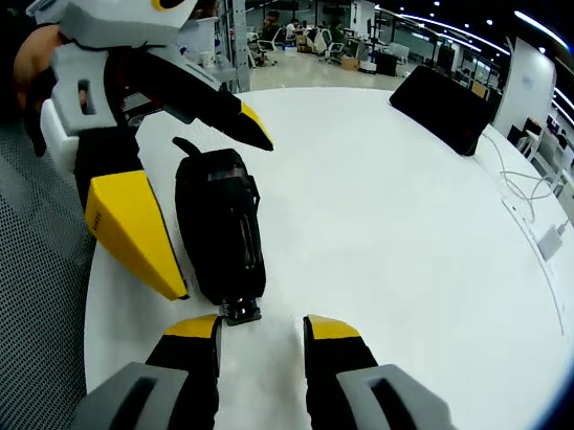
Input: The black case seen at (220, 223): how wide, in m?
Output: around 0.047 m
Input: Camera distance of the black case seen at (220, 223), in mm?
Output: around 119 mm
